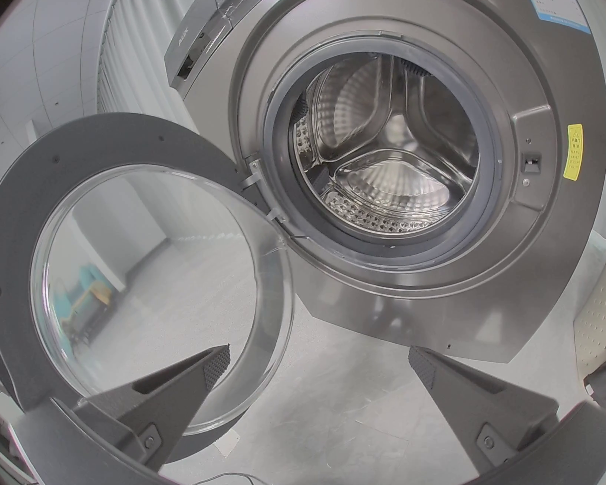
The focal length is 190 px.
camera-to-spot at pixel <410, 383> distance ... 35 centimetres
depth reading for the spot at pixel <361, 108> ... 41 centimetres
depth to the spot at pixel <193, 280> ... 130 centimetres
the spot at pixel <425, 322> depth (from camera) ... 32 centimetres
